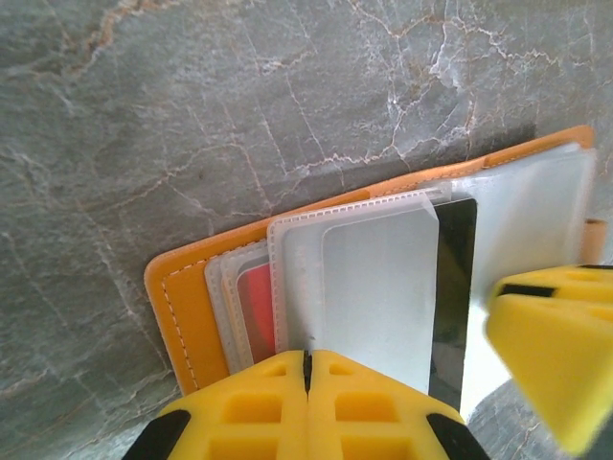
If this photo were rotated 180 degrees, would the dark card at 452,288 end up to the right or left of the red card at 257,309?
left
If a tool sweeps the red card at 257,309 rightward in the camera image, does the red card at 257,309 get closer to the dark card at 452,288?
yes
